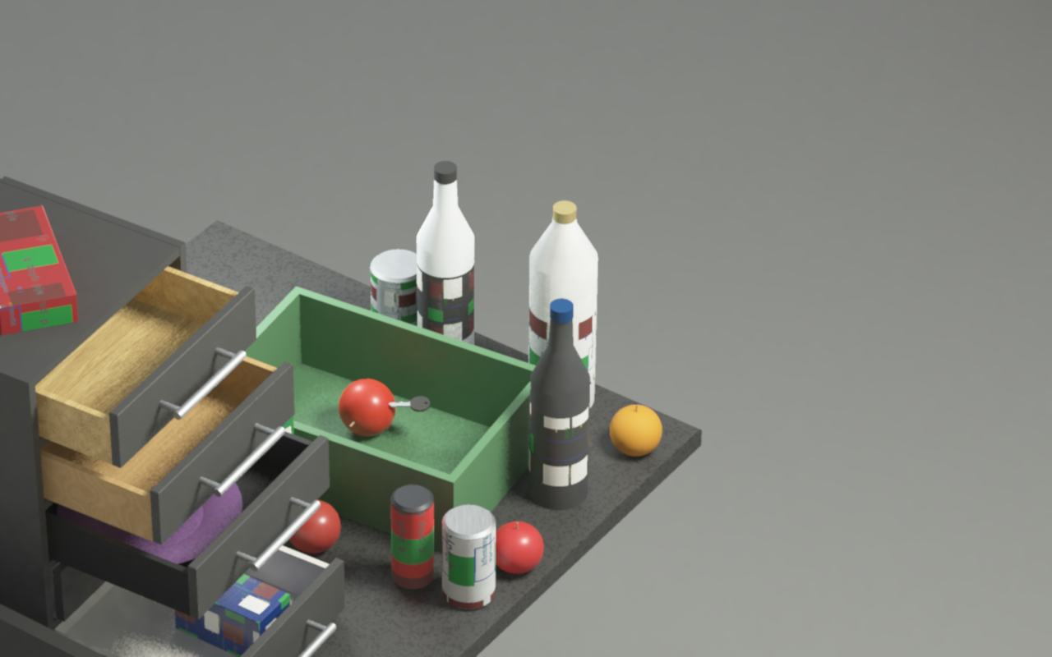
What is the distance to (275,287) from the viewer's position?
227.41 inches

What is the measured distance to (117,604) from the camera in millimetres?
5224

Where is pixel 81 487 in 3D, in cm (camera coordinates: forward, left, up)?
(490.8, 51.8, -18.6)

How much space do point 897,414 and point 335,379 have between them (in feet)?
5.16

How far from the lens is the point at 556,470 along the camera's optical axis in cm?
536.1

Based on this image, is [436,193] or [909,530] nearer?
[436,193]

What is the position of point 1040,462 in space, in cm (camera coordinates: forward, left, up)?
(682.4, -83.5, -21.8)

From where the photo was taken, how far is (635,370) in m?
7.01

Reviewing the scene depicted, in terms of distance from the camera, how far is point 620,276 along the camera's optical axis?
23.676ft

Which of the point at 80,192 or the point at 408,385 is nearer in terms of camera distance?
the point at 408,385

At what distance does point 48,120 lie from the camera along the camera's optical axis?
7.58 meters

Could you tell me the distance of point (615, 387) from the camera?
6971 millimetres

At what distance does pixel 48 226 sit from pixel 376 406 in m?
0.64

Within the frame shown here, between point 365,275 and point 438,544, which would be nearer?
point 438,544

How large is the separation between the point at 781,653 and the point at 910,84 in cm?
159.1

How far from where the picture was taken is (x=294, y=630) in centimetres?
511.8

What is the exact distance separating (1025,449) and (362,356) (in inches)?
64.94

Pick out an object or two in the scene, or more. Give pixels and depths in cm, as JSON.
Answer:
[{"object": "can", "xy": [468, 557], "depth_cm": 518.8}]
